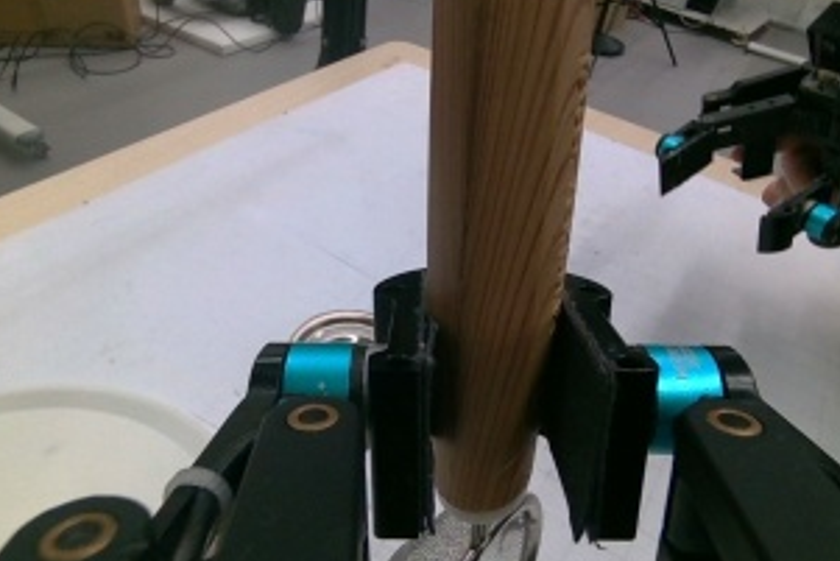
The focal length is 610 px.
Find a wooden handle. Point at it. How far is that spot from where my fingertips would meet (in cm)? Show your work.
Where the fingertips would meet: pixel (483, 325), depth ≈ 11.2 cm
Wooden handle: pixel (512, 46), depth ≈ 7.3 cm
Ahead = object depth - fingertip depth = 7.3 - 11.2 = -3.9 cm
Right of the fingertips ≈ 0.0 cm
Down from the fingertips ≈ -3.6 cm
Distance = √(ahead² + right² + down²) = √((-3.9)² + 0.0² + (-3.6)²) = 5.3 cm
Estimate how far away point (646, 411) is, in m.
0.07
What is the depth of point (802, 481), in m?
0.06
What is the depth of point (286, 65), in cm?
213.0
